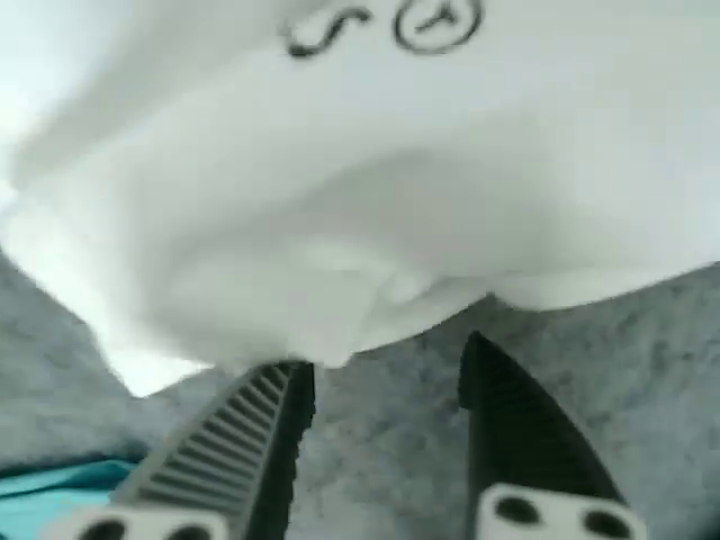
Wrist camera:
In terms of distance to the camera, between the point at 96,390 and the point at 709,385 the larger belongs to the point at 709,385.
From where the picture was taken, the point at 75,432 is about 6.4 inches away.
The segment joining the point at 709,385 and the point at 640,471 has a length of 2.0 inches.
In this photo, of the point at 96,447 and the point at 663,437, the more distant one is the point at 663,437.
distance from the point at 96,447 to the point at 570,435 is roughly 5.7 inches
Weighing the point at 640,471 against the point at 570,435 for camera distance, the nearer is the point at 570,435.
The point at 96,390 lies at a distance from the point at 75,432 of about 0.8 inches.
